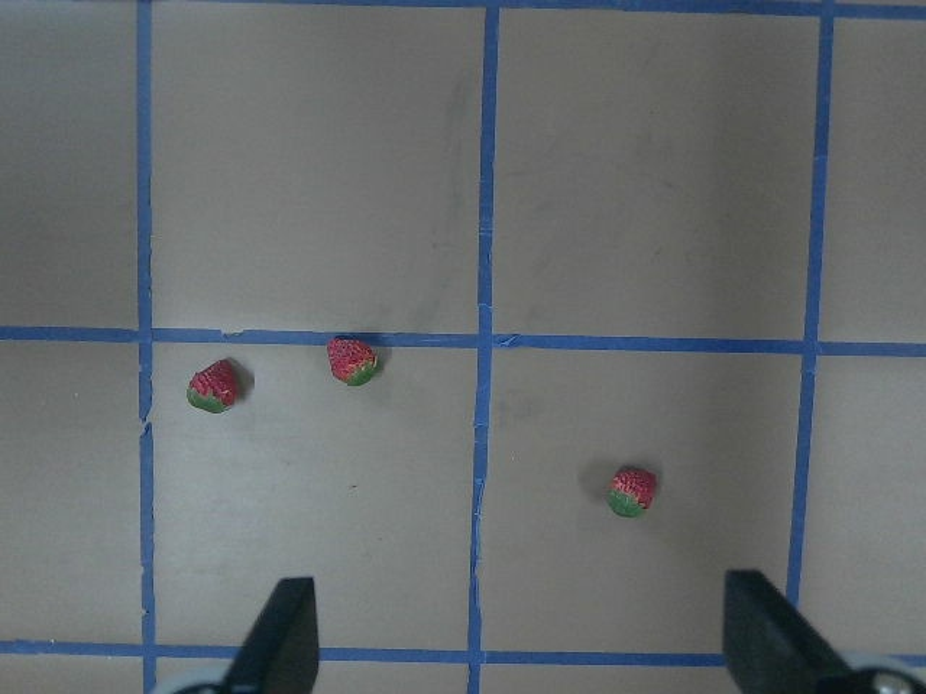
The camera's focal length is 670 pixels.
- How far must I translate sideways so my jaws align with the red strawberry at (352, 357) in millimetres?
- 92mm left
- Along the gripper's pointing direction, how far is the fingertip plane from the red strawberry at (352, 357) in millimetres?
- 299mm
